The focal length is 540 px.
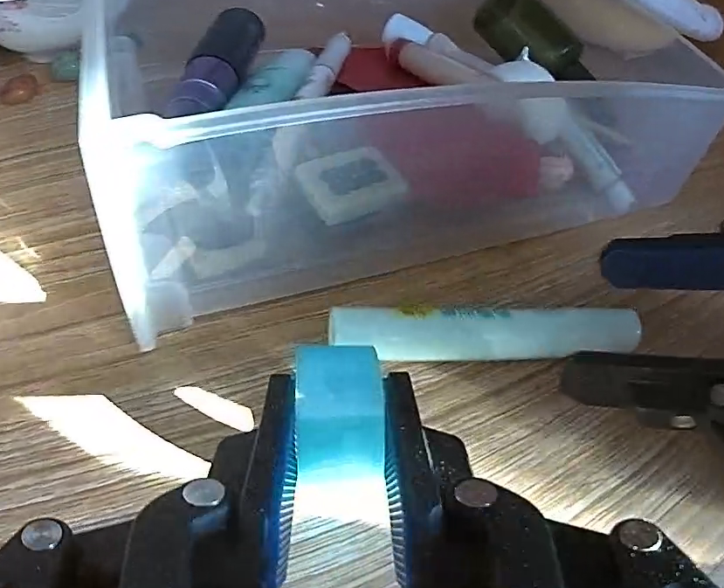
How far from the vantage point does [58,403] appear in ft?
0.44

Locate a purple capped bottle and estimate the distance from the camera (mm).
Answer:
(217, 58), 201 mm

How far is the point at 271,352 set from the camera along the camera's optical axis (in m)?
0.16

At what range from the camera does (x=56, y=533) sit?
6.7 cm

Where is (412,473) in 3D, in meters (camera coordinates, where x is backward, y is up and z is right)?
(-0.089, -0.031, 0.009)

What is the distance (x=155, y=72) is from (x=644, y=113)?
218mm

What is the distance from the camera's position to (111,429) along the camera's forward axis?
0.440ft

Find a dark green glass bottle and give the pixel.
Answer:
(531, 37)

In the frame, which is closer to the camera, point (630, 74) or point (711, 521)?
point (711, 521)

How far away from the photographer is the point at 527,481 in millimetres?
146

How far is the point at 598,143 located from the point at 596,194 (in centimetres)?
3.7

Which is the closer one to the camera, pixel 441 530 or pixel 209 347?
pixel 441 530

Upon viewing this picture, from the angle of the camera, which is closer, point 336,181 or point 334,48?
point 336,181

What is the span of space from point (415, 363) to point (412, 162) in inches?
2.46

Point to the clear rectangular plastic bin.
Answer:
[675,102]

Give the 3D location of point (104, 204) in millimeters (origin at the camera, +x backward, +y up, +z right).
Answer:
(-104, 19, -55)

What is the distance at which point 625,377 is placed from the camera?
0.433 feet

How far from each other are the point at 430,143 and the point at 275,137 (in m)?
0.04

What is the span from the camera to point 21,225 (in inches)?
6.65

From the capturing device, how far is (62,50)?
0.718 ft
